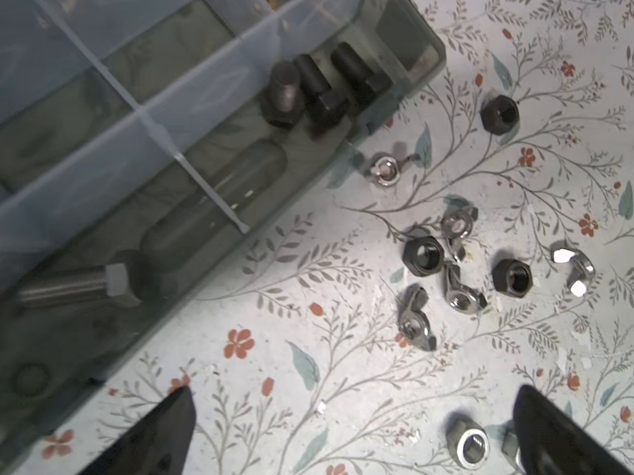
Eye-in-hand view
Operator: Is there a silver screw in this image?
Robot: Yes
